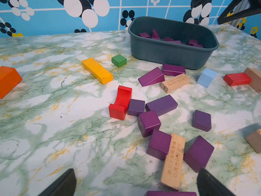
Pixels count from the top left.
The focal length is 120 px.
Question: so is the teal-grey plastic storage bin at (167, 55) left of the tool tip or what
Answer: No.

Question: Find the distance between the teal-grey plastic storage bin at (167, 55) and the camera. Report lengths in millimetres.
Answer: It's 338mm away.

